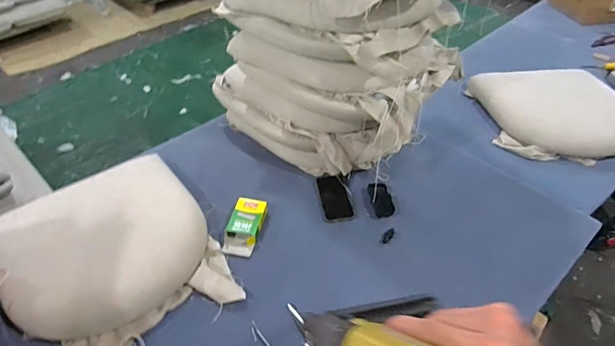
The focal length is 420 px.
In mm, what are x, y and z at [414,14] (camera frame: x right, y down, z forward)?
(241, -358, 958)

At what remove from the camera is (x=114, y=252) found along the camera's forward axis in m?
0.905

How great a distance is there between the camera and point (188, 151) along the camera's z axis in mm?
1292

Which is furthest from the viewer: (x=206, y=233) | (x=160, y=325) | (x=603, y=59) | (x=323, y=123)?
(x=603, y=59)

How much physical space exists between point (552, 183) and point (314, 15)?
80.2 centimetres

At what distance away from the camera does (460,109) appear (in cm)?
150.7

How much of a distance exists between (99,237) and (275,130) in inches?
20.60

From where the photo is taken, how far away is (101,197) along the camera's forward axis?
1.028m

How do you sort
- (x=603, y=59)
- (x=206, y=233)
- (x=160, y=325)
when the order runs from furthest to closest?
(x=603, y=59), (x=206, y=233), (x=160, y=325)

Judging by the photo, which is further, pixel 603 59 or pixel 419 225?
pixel 603 59

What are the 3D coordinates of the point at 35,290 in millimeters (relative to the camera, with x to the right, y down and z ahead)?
(-553, 238, 847)

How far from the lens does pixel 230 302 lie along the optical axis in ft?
2.976

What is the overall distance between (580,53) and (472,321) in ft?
6.407

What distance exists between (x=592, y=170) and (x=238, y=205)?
3.437 ft

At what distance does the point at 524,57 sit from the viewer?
1792mm

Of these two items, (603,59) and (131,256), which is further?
(603,59)

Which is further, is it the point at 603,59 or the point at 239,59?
the point at 603,59

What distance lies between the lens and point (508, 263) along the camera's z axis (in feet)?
3.149

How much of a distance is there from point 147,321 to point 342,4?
2.488ft

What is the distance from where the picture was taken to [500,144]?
53.89 inches

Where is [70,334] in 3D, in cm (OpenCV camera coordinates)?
(-47.5, 32.3, 83.6)

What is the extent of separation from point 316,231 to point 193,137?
549mm

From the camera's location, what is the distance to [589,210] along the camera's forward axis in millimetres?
1117
